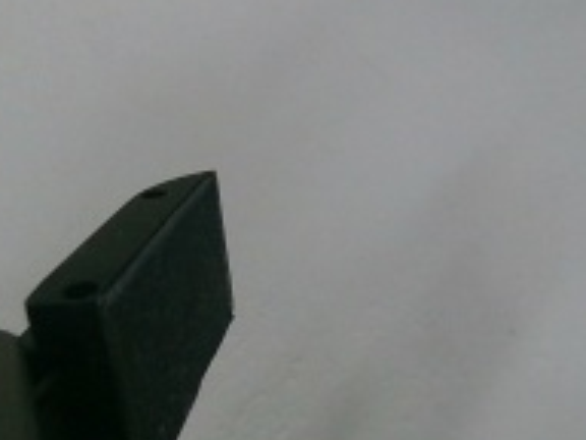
Check whether pixel (328, 423) lies at a greater depth than pixel (99, 359).

Yes

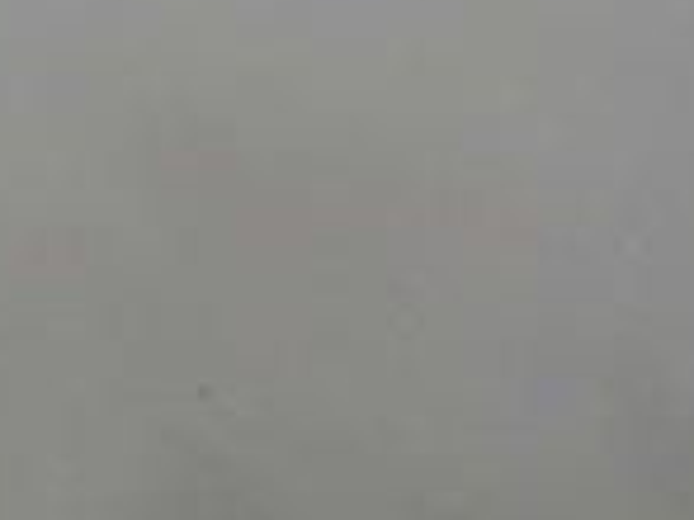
Check whether pixel (7, 517) lies at a greater depth than pixel (550, 26).

No

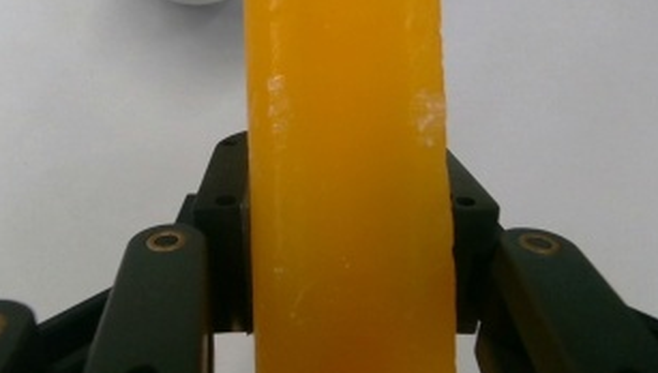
Check whether pixel (73, 155) lies at a greater depth than pixel (335, 266).

Yes

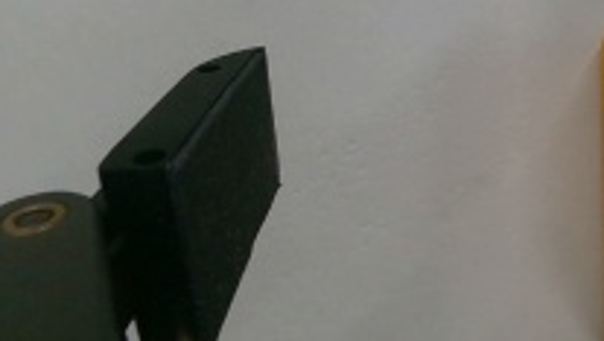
Check whether pixel (587, 33) lies at a greater depth than pixel (4, 225).

Yes

